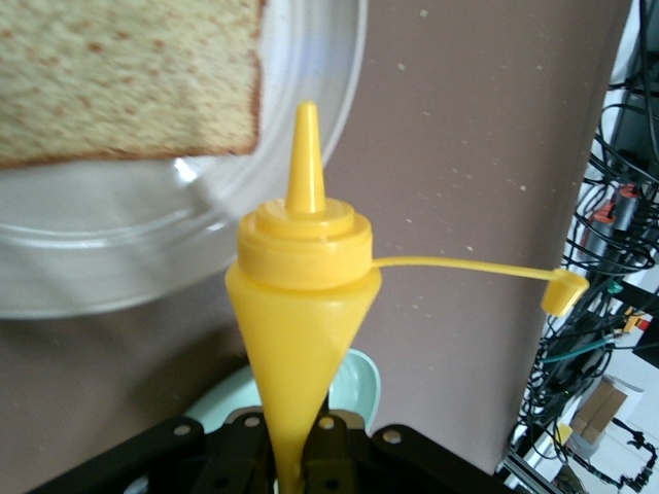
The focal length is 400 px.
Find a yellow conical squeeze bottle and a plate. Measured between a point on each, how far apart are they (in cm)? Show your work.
Yellow conical squeeze bottle: at (303, 280), depth ≈ 9.7 cm
Plate: at (108, 236), depth ≈ 15.7 cm
Offset across the image ≈ 8.3 cm
Depth offset = 15.7 - 9.7 = 6.0 cm
Total distance = √(offset across the image² + depth offset²) = √(8.3² + 6.0²) = 10.2 cm
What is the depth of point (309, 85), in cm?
17.9
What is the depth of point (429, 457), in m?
0.101
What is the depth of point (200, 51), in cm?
13.4
